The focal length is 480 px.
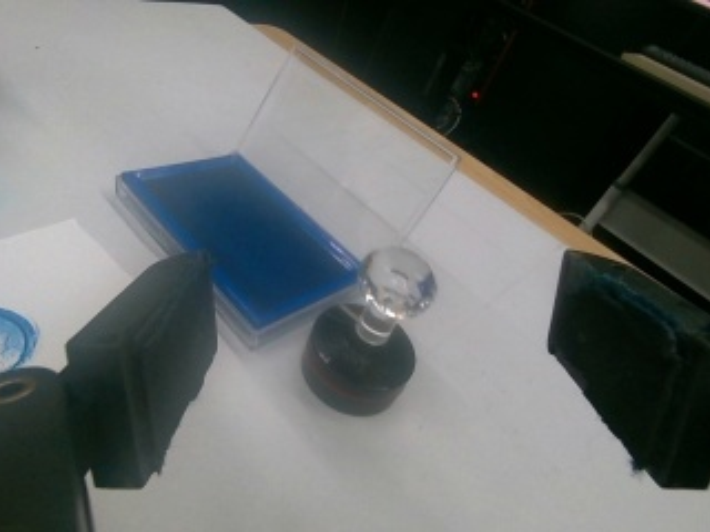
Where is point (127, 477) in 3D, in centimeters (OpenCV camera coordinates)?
(-3.2, 3.0, 6.7)

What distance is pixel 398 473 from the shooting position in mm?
210

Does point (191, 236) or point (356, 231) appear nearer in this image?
point (191, 236)

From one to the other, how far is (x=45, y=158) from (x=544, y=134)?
1728 millimetres

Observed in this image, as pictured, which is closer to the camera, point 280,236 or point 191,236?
point 191,236

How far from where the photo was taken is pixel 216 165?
0.316 m

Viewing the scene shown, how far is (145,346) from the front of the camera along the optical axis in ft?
0.216

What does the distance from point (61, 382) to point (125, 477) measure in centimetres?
1.7

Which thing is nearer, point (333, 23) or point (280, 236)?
point (280, 236)

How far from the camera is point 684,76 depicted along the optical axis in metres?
1.174

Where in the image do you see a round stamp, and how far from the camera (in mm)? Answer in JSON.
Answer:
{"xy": [364, 351], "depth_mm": 223}

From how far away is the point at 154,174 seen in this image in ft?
0.938

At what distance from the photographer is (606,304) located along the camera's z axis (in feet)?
0.270

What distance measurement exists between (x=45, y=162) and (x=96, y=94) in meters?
0.103

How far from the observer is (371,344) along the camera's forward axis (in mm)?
221

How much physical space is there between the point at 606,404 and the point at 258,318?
17.1 cm

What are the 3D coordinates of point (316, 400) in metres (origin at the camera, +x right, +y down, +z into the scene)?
(-0.018, 0.063, 0.224)

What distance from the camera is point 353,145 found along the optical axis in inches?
11.78
